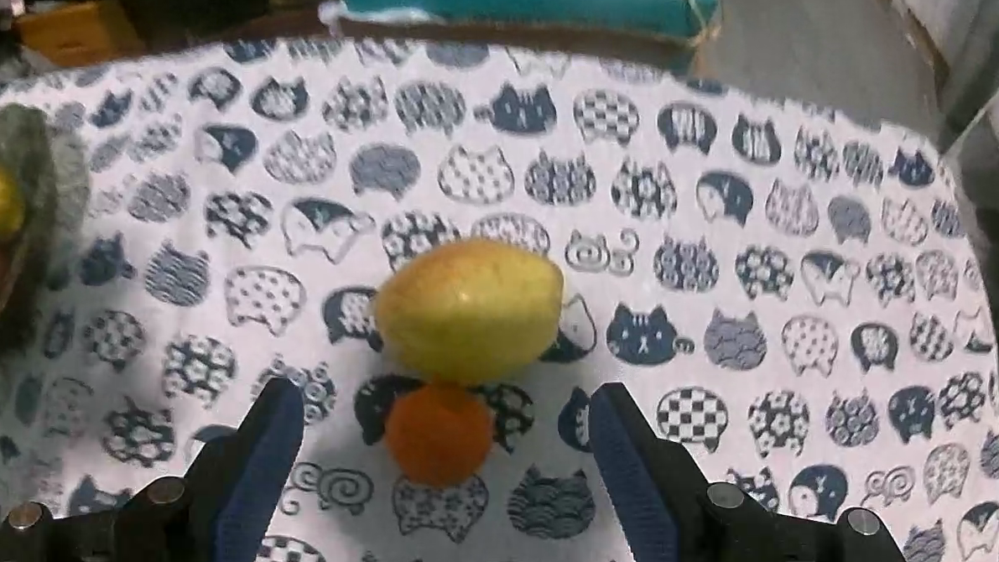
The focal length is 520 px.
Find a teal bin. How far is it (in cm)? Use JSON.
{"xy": [513, 2], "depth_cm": 41.2}
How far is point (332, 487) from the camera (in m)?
0.22
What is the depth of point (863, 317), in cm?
24.1
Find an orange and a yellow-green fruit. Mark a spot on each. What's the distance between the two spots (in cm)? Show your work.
Orange: pixel (439, 427), depth ≈ 20.0 cm
Yellow-green fruit: pixel (471, 309), depth ≈ 19.8 cm
Gap in the image plane ≈ 4.9 cm
Depth gap = 20.0 - 19.8 = 0.2 cm
Distance = √(gap in the image plane² + depth gap²) = √(4.9² + 0.2²) = 4.9 cm
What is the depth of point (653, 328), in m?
0.26
